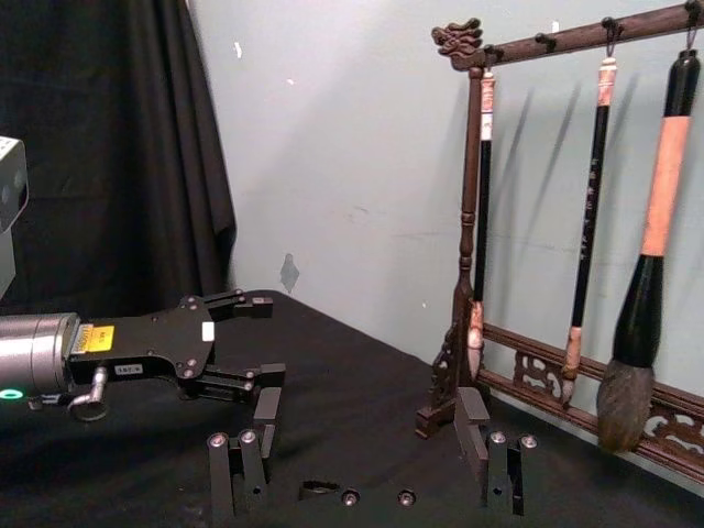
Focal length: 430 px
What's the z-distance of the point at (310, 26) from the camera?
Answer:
0.616 m
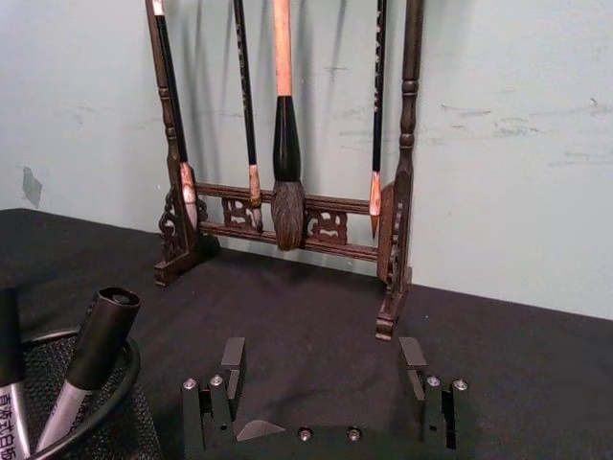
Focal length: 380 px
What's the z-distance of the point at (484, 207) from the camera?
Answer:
0.344 m
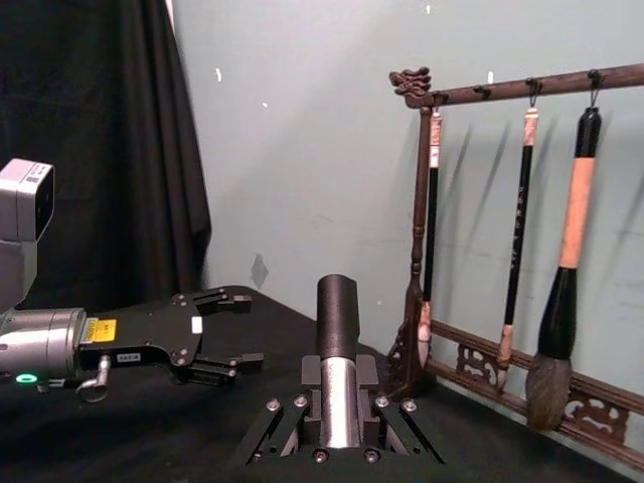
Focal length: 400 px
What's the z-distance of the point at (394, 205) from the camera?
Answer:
0.522 m
